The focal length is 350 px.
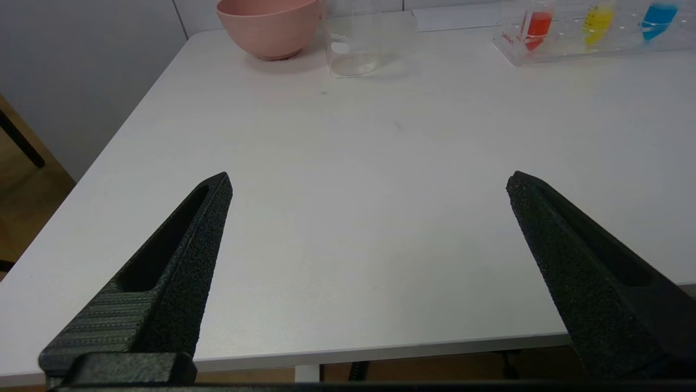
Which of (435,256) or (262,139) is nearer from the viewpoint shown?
(435,256)

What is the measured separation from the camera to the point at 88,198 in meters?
0.329

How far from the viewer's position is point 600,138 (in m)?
0.325

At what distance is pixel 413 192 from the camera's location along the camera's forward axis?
0.298m

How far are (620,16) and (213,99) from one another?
0.503 metres

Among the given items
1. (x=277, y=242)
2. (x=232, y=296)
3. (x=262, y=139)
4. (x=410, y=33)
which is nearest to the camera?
(x=232, y=296)

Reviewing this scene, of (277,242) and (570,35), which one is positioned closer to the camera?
(277,242)

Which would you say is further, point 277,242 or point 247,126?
point 247,126

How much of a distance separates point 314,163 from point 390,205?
0.293 feet

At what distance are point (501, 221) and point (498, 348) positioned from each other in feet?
0.314

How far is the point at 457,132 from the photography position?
1.147 feet

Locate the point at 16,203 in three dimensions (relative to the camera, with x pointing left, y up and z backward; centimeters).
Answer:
(150.7, -4.6, -159.7)

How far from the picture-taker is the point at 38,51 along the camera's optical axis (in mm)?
663

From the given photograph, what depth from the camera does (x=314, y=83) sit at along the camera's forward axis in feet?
1.445

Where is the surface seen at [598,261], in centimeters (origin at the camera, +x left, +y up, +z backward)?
(-5.8, -1.5, -7.9)

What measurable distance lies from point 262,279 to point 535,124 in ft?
0.973

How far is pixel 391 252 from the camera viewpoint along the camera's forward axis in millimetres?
258

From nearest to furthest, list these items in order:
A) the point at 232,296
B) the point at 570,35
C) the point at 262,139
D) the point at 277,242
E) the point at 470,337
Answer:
the point at 470,337, the point at 232,296, the point at 277,242, the point at 262,139, the point at 570,35

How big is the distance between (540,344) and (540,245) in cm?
14.9

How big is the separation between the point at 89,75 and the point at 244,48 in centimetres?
42.9

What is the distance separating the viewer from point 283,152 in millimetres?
352

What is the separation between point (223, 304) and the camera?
0.241 m

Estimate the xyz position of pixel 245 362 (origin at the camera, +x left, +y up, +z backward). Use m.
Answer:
(0.062, -0.105, -0.217)
